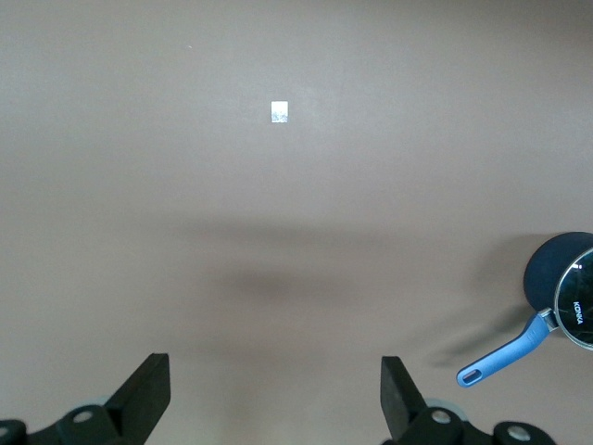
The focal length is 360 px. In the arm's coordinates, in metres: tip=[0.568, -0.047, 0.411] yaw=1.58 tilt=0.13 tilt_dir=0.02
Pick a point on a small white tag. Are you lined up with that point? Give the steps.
Small white tag: pixel (281, 113)
Going straight down, the gripper lands at: (292, 207)
Error right in the picture: about -0.014 m
Error up in the picture: about 0.144 m
Picture right, in the arm's axes = (cos(yaw), sin(yaw)) = (cos(1.58), sin(1.58)) = (-0.009, 1.000)
Picture up, in the arm's axes = (-sin(yaw), cos(yaw)) = (-1.000, -0.009)
Move = error right * picture right + error up * picture up = -0.014 * (-0.009, 1.000) + 0.144 * (-1.000, -0.009) = (-0.144, -0.015) m
Goal = tip + move = (0.568, -0.047) + (-0.144, -0.015) = (0.424, -0.062) m
Distance to move = sqrt((-0.144)^2 + (-0.015)^2) = 0.145 m
Lined up (within 0.02 m)? 0.145 >= 0.02, so no
